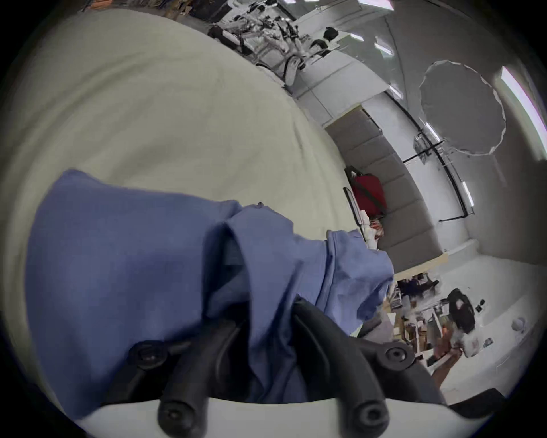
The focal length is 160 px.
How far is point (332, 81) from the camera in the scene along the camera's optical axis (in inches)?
85.74

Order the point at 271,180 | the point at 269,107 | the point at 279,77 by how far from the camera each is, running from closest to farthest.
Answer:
the point at 271,180 < the point at 269,107 < the point at 279,77

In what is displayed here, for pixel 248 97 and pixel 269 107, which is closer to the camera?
pixel 248 97

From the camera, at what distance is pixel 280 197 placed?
0.208m

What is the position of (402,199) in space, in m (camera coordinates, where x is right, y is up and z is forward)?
(0.694, 0.109, 0.694)

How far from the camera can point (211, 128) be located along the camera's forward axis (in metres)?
0.159

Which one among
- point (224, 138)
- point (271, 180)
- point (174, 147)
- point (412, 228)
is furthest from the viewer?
point (412, 228)

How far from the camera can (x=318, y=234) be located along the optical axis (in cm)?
25.3

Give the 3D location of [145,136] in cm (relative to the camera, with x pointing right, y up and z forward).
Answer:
(-10.4, 6.8, 9.2)

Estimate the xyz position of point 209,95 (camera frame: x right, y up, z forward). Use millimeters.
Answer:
(-94, 182, 181)

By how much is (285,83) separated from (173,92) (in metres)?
2.526

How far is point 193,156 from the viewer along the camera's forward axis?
0.127 meters

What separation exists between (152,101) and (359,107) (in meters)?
1.323

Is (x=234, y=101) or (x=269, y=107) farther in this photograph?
(x=269, y=107)

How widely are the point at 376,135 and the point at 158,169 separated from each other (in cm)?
115.0

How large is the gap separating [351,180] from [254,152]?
744 mm

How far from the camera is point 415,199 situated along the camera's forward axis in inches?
25.25

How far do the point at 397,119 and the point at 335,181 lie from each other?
24.990ft

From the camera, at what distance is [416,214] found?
63.3cm

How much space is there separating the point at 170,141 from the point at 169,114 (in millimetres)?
41

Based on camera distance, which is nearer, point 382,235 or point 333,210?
point 333,210

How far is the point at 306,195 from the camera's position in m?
0.277

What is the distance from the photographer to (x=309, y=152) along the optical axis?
0.418 meters
